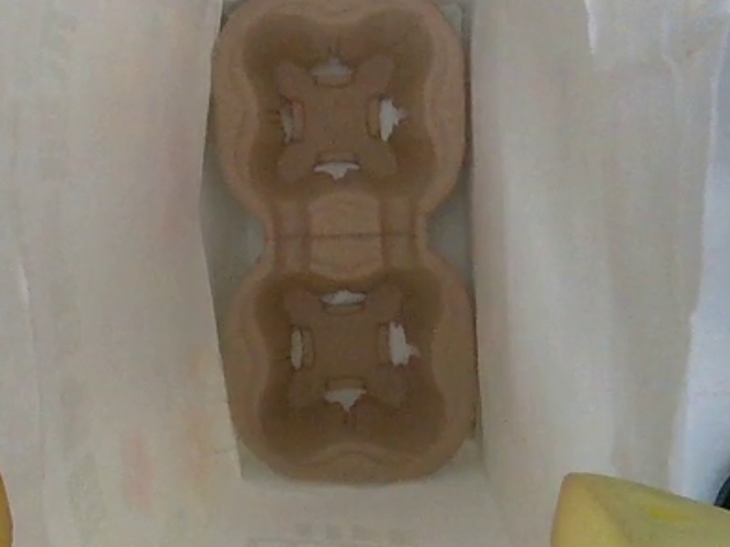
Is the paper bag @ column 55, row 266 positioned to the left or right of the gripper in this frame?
The answer is left.
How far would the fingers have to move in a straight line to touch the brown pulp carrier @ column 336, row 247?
It measures 0.225 meters.
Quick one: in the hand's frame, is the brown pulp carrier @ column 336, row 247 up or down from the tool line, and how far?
Shift 0.070 meters down.
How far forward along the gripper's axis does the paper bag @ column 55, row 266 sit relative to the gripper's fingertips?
That'd be 0.088 meters.
